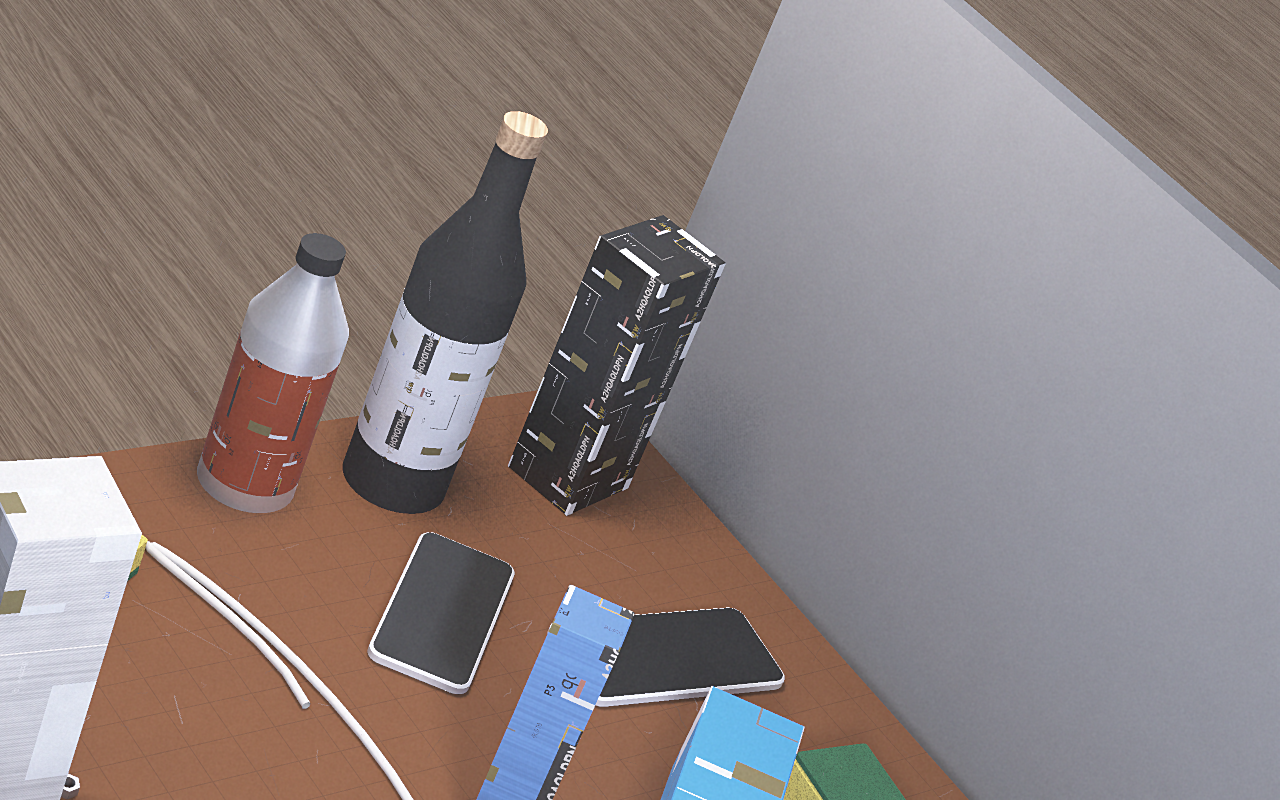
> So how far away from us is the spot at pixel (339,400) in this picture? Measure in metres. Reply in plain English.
Looking through the camera, the spot at pixel (339,400) is about 3.00 m away.
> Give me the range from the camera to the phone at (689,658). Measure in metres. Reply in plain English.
The phone at (689,658) sits 1.79 m from the camera.
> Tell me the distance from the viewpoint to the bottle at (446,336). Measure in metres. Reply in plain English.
The camera is separated from the bottle at (446,336) by 1.74 m.
